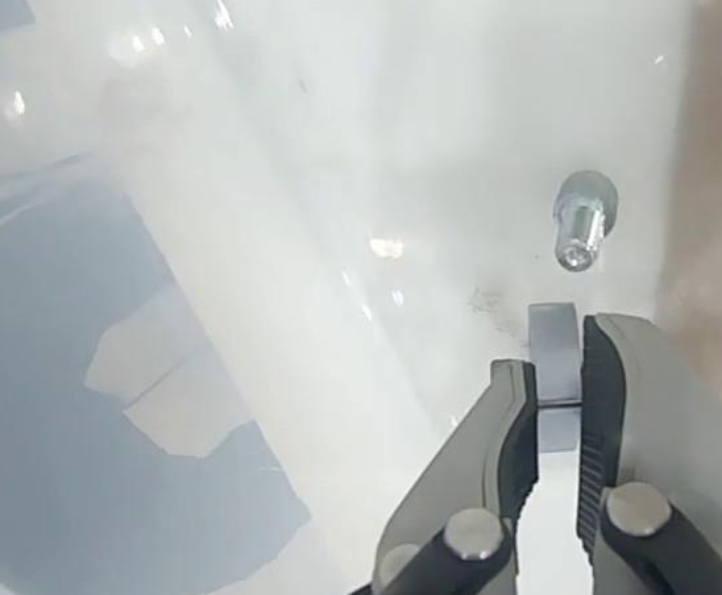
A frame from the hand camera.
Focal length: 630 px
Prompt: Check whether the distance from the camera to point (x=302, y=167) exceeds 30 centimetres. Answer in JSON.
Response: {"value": false}

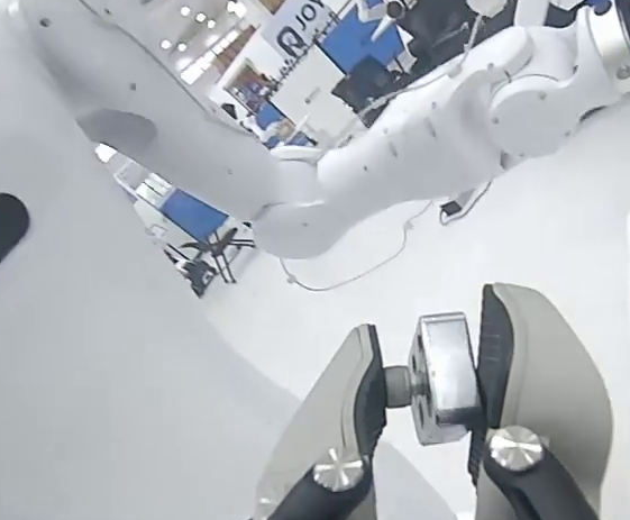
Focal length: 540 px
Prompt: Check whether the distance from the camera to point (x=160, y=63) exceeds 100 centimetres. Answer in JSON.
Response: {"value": false}

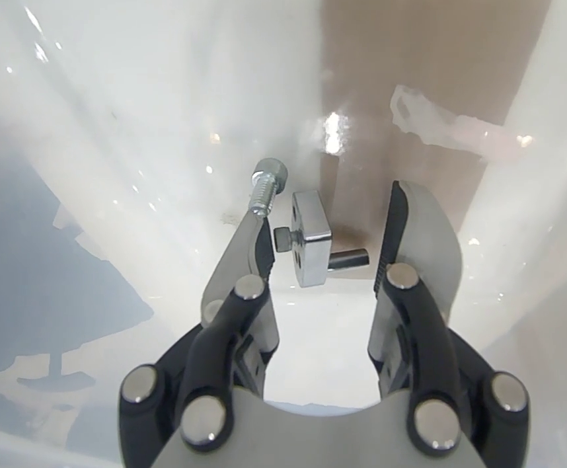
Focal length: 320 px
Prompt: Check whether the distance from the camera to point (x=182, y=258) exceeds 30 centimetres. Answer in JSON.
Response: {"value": false}

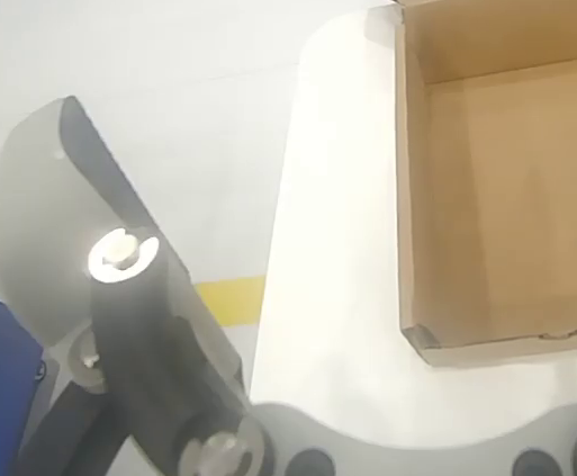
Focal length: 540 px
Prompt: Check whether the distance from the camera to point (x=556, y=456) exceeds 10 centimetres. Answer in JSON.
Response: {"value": false}

